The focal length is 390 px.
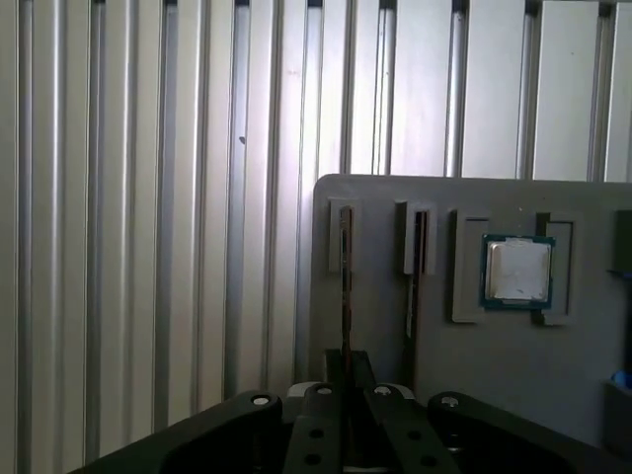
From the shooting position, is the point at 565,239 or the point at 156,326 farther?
the point at 156,326

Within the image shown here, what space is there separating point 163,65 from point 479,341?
228 mm

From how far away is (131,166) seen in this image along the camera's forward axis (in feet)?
0.70

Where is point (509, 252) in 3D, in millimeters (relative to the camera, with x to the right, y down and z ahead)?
(96, 5, 194)

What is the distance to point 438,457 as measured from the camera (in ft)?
0.25

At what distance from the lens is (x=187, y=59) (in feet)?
0.69

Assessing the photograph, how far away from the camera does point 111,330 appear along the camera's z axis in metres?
0.22

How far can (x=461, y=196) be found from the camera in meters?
0.20

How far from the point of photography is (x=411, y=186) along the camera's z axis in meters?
0.20

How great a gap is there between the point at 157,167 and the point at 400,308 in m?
0.15

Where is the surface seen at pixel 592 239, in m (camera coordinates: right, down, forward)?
(0.145, -0.001, 0.203)

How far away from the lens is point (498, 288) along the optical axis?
195 mm

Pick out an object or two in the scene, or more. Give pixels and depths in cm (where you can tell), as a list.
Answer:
- ram [345, 282]
- small square silver processor chip [515, 272]: 19.4 cm

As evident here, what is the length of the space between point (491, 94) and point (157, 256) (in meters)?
0.20

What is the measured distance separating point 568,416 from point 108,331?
0.26m

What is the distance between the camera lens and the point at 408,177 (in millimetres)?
205
